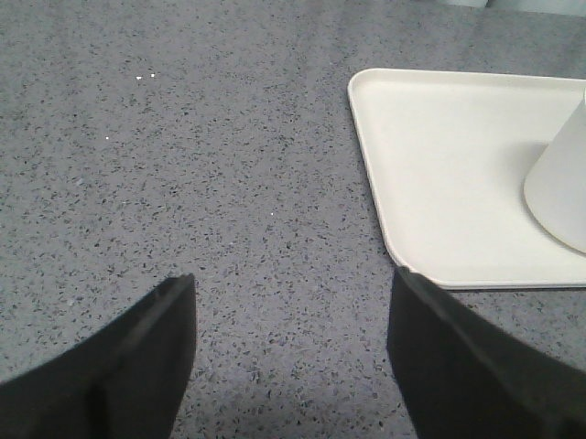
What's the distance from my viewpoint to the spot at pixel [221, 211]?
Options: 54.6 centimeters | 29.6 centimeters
29.6 centimeters
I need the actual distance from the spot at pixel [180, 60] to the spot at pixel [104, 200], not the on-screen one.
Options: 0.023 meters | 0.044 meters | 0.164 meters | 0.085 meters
0.164 meters
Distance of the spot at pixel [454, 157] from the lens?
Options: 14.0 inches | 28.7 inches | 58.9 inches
14.0 inches
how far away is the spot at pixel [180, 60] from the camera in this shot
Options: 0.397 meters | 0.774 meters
0.397 meters
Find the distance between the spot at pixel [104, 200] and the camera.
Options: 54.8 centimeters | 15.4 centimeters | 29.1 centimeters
29.1 centimeters
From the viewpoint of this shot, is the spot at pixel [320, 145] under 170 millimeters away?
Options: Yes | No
No
